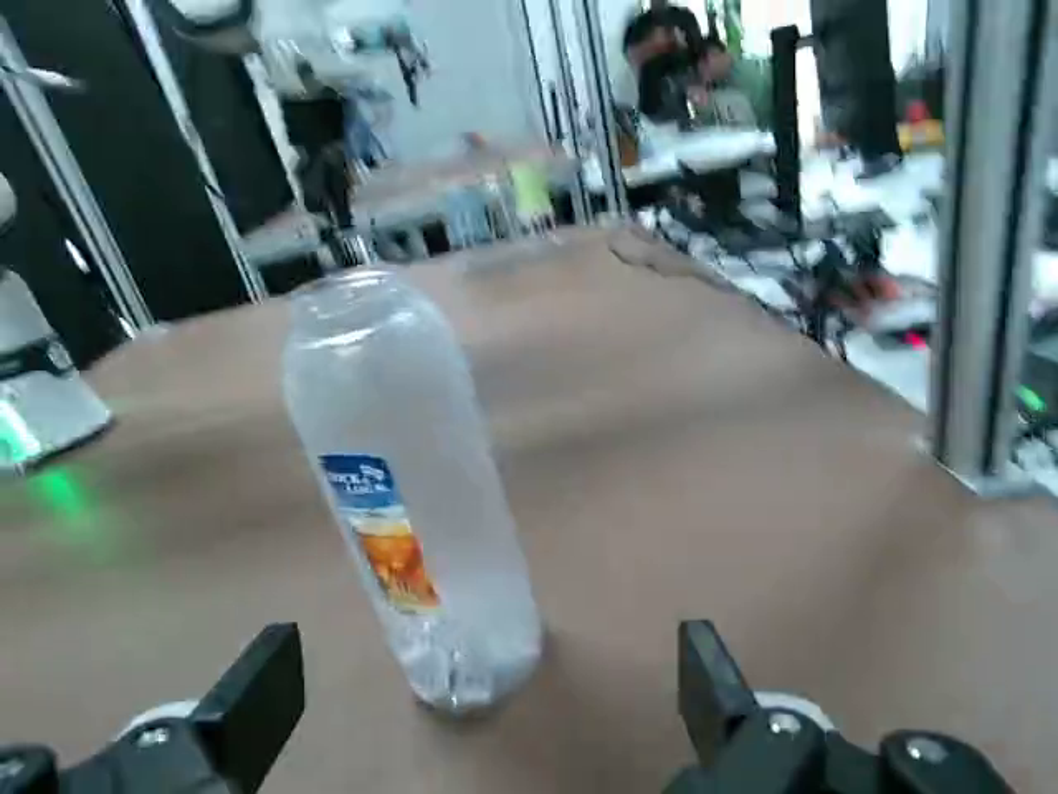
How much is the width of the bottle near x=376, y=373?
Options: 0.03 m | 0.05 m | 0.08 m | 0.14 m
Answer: 0.08 m
